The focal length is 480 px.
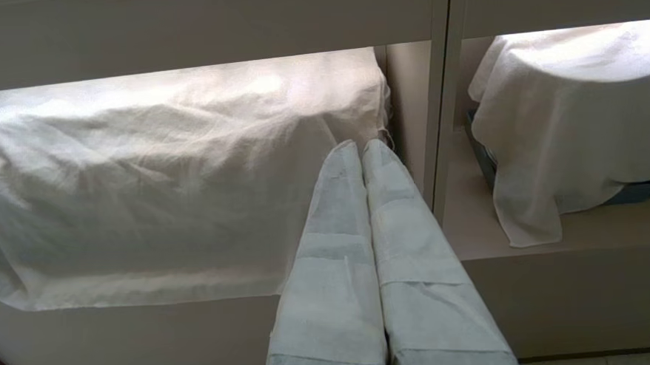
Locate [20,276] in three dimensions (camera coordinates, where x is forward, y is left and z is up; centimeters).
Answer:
(79.6, 50.8, -15.8)

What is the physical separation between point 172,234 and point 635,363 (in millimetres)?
981

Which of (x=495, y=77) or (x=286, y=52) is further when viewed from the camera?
(x=495, y=77)

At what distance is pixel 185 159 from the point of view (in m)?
0.741

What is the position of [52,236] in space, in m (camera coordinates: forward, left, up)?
(0.792, 0.451, -0.090)

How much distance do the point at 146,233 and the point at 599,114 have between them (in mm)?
712

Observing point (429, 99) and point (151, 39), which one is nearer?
point (151, 39)

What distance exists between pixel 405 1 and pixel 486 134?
0.402 metres

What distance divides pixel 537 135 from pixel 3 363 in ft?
3.462

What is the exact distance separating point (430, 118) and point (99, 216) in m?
0.548

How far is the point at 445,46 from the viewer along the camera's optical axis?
50.5 centimetres

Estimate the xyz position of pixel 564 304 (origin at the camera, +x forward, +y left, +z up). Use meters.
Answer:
(0.869, -0.432, -0.221)

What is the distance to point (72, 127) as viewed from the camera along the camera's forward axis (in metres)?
0.780

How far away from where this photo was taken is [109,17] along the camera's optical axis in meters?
0.457

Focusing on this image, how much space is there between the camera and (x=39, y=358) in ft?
3.018

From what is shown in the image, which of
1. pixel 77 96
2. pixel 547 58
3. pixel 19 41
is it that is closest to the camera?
pixel 19 41

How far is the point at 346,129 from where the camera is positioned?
2.359 feet

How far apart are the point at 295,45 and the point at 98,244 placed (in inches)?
20.44

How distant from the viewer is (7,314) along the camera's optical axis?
810 mm

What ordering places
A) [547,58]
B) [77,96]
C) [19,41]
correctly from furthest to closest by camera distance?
[77,96] → [547,58] → [19,41]

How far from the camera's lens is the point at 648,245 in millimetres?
761

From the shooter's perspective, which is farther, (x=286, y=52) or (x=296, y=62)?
(x=296, y=62)

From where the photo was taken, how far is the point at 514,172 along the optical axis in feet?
2.587
